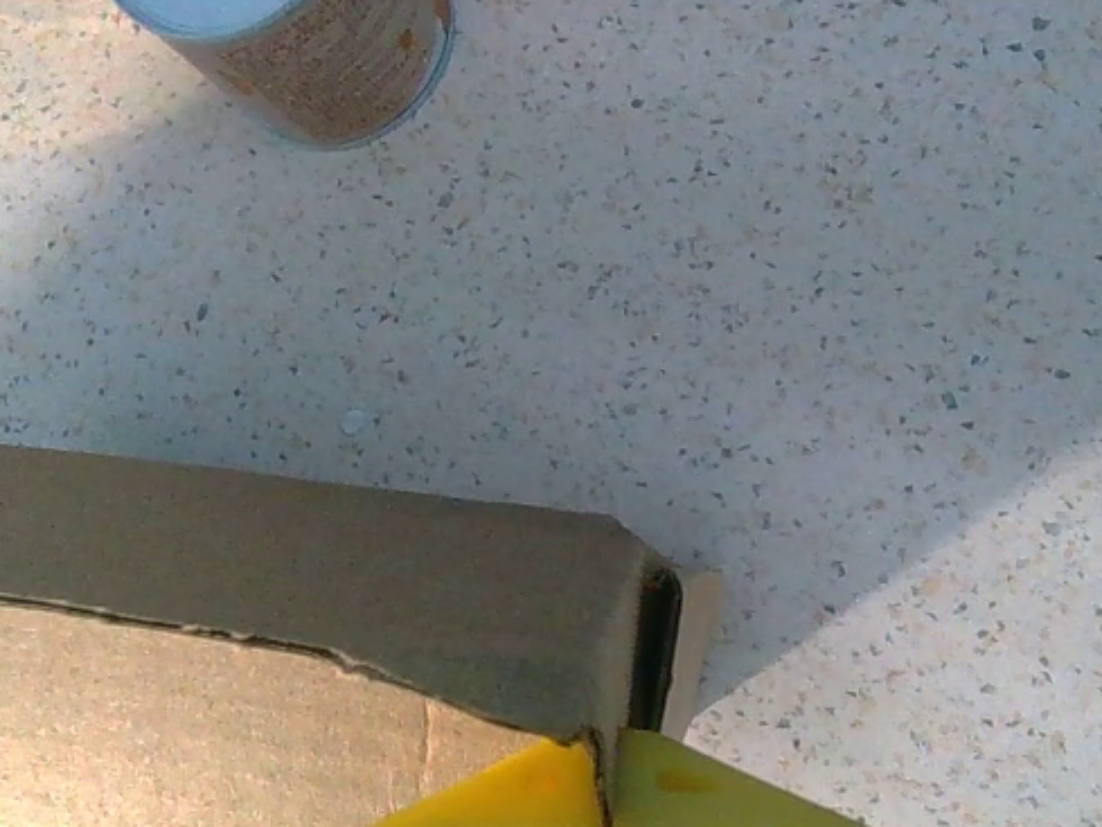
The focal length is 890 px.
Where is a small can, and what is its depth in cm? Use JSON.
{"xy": [312, 10], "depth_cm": 21.6}
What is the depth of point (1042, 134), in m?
0.23
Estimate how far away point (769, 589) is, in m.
0.23
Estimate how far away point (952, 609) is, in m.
0.22
